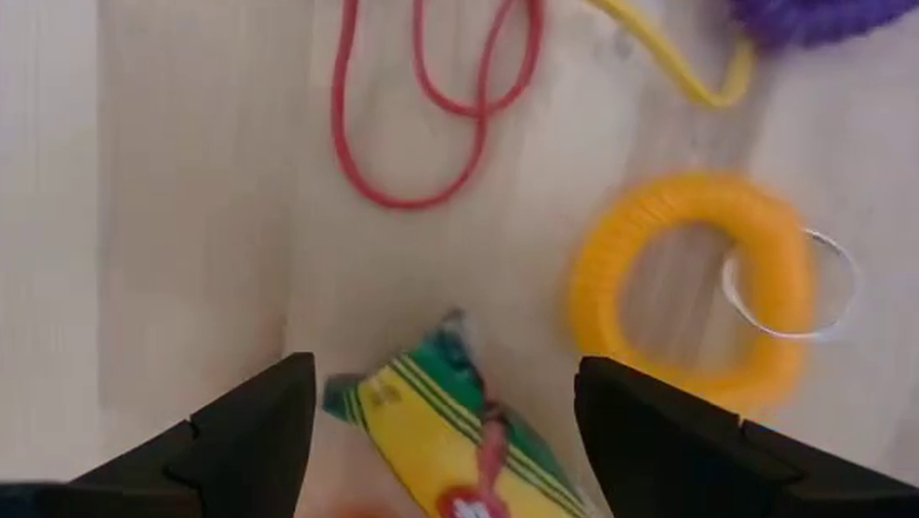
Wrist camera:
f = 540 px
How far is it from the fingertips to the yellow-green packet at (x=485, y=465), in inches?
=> 0.8 in.
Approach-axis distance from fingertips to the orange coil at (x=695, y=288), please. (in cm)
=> Something like 0.7 cm.
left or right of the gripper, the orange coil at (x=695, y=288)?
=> For the orange coil at (x=695, y=288), it's right.
